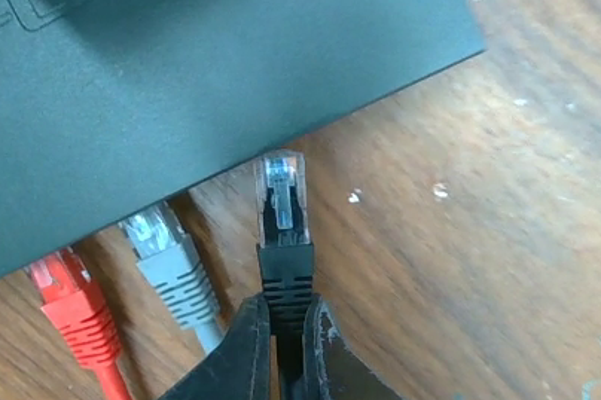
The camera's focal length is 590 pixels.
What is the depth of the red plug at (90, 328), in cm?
15.9
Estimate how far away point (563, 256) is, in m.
0.152
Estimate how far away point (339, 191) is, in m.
0.152
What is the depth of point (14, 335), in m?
0.173
